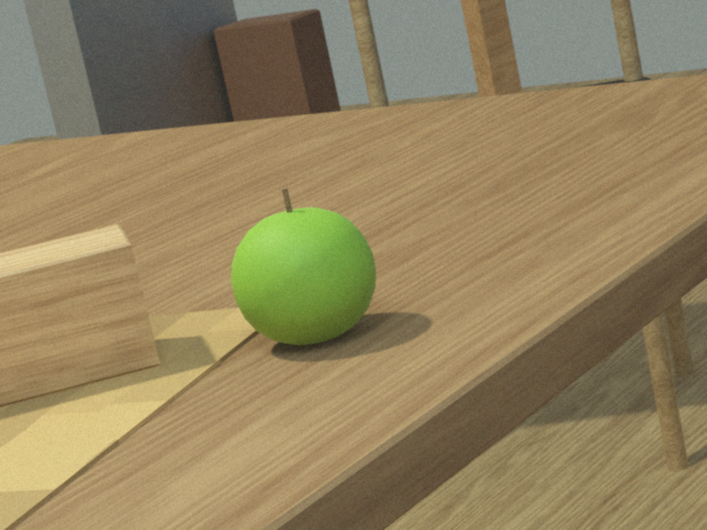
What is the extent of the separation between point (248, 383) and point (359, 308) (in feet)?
0.192

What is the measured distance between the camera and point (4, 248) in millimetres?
1137

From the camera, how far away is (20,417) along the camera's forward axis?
2.486ft

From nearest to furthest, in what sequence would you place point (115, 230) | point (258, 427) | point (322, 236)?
point (258, 427)
point (322, 236)
point (115, 230)

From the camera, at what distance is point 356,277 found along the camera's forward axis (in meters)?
0.760

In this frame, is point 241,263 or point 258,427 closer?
point 258,427

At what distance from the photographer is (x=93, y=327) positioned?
0.780 metres

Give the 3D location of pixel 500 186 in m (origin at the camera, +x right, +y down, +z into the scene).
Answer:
(0.080, -0.043, 1.011)

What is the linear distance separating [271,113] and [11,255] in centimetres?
211.6

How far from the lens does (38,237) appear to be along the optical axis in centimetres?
114.9

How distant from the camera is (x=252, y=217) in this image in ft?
3.511

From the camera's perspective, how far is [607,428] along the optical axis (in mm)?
2643

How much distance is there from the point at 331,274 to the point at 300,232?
0.071 feet

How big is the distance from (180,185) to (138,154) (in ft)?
0.586

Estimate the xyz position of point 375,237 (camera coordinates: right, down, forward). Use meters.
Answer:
(0.012, -0.014, 0.953)

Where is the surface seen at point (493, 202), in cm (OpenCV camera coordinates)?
(7.4, -3.3, 97.5)

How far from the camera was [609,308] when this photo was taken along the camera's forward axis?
0.774 meters

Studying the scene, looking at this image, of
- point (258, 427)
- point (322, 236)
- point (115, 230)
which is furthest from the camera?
point (115, 230)

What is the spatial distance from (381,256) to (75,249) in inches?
7.13

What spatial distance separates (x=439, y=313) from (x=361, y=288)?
0.041 meters

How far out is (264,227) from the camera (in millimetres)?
767
